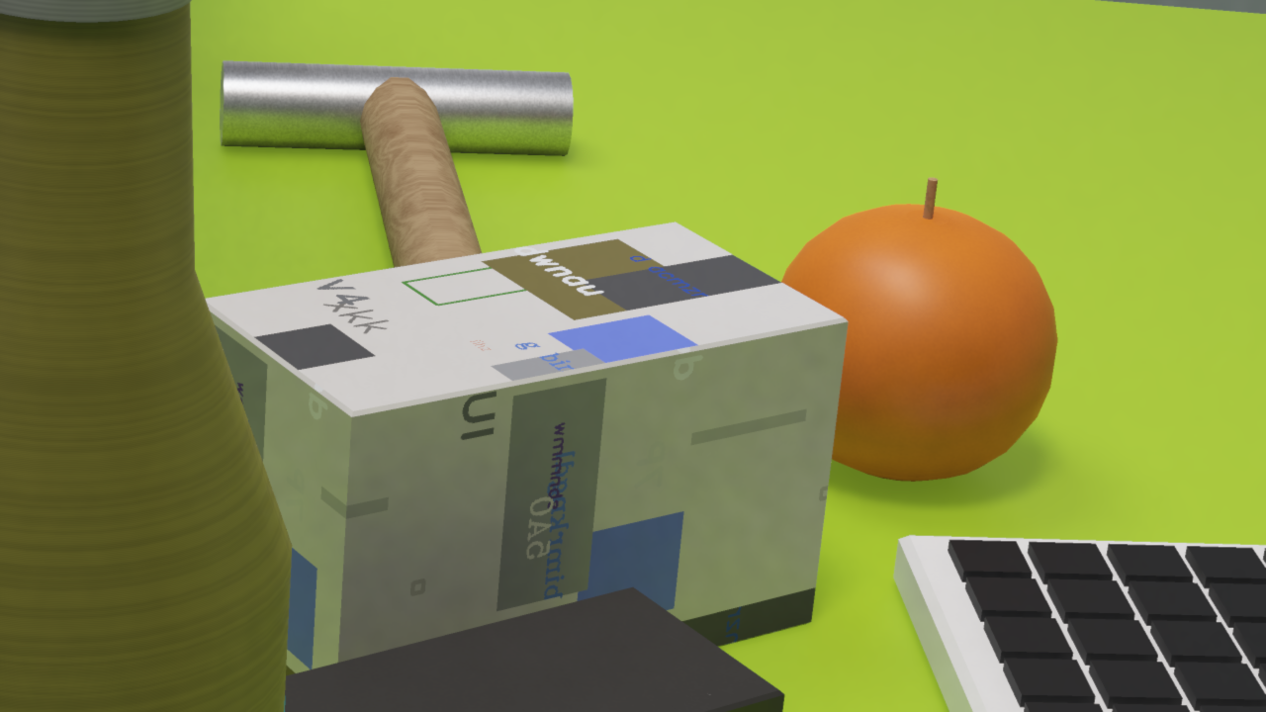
Query: So is point (x=384, y=143) further from the camera than 20 in, would you say? Reply YES or NO.
Result: YES.
Query: Tell me how far into the scene the box at (x=541, y=438) sits, measured from the camera. (Unit: inches) Round it. Tell me briefly.
Result: 25 in or so.
Query: How far is it from the box at (x=541, y=438) over to point (x=871, y=285) (inches)? Round it. Tell me briefly.
Result: Roughly 5 in in a straight line.
Query: Tell me which of point (x=703, y=554) and point (x=66, y=133) sits nearer to the lens. Answer in a sentence.
Result: Point (x=66, y=133) is nearer.
Query: Tell which is farther away: point (x=982, y=163) or point (x=44, y=563). Tell me briefly.
Result: Farther: point (x=982, y=163)
